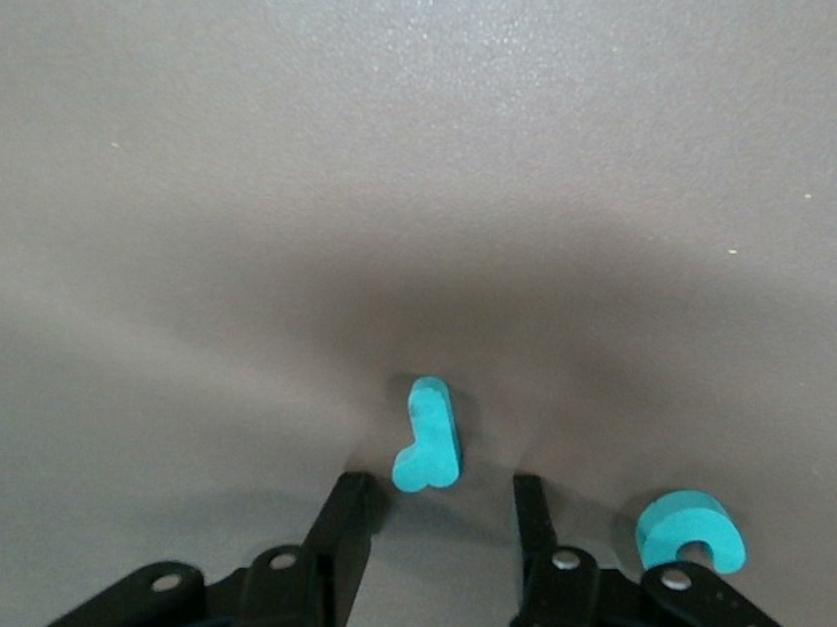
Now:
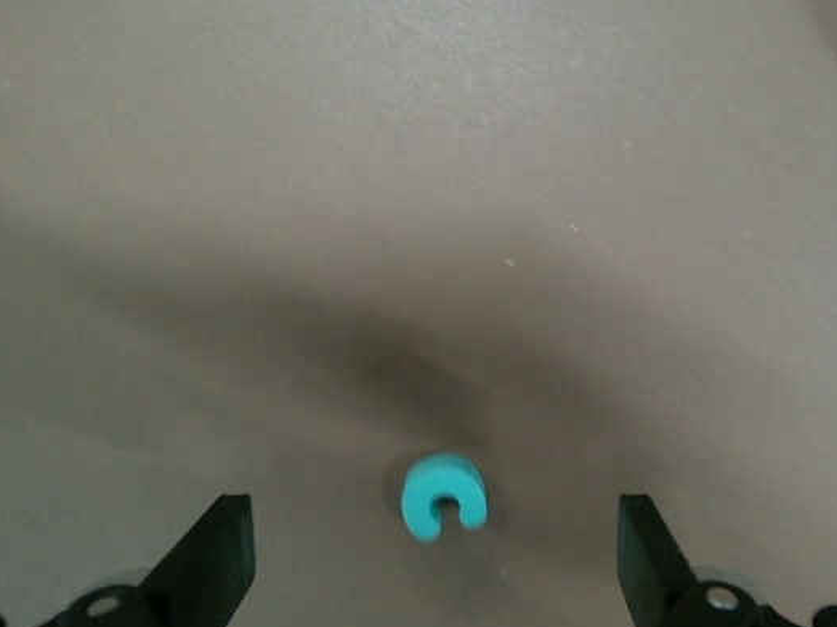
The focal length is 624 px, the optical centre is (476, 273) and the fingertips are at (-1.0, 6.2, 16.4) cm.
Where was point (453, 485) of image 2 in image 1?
[700, 527]
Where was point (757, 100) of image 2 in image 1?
out of view
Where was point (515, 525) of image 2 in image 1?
[776, 567]
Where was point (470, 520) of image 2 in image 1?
[726, 565]
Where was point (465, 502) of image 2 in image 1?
[718, 545]
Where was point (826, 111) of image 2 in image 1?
out of view
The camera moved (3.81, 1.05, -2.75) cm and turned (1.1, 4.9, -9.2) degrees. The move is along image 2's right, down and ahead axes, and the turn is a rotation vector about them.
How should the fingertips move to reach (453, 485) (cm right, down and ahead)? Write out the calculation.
Same point in image 1: (700, 527)
Lens distortion: small
With the camera's turn undone = (700, 527) rotated by (-1.1, -4.9, 9.2) degrees = (600, 563)
Shift in x = 600 - 453 = 147 px
Pixels from centre = 600 - 476 = 124 px
Depth = (focal length * move right - pixels from centre * move ahead) / shift = (624 * 3.81 - 124 * (-2.75)) / 147 = (2377.44 - (-341)) / 147 = 2718.44 / 147 = 18.5 cm
Right of the camera = (x - centre x) * depth / focal length = (453 - 476) * 18.5 / 624 = -0.7 cm
Down from the camera = (y - centre y) * depth / focal length = (485 - 273) * 18.5 / 624 = 6.3 cm
From the fingertips = (right, down, depth) - fingertips = (-0.7, 6.3, 18.5) - (-1.0, 6.2, 16.4) = (0.3, 0.1, 2.1) cm
Between the fingers? no
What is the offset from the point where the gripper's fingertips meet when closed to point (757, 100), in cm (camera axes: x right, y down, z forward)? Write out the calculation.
Same point in image 1: out of view, so can't triangulate
Depth ≈ 17.1 cm
Right of the camera = (x - centre x) * depth / focal length = (757 - 476) * 17.1 / 624 = 7.7 cm
Down from the camera = (y - centre y) * depth / focal length = (100 - 273) * 17.1 / 624 = -4.7 cm
From the fingertips = (right, down, depth) - fingertips = (7.7, -4.7, 17.1) - (-1.0, 6.2, 16.4) = (8.7, -10.9, 0.7) cm
Between the fingers? no
